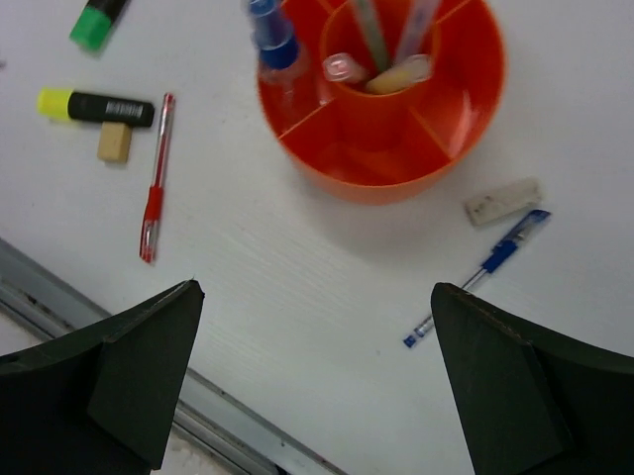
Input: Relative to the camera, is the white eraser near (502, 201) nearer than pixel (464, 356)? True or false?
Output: False
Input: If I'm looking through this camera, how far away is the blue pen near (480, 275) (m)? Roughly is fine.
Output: 0.30m
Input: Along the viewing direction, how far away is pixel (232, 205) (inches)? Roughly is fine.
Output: 13in
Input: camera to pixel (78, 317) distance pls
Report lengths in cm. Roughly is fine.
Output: 34cm
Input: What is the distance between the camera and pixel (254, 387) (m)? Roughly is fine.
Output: 0.31m
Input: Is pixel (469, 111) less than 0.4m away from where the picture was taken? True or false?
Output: True
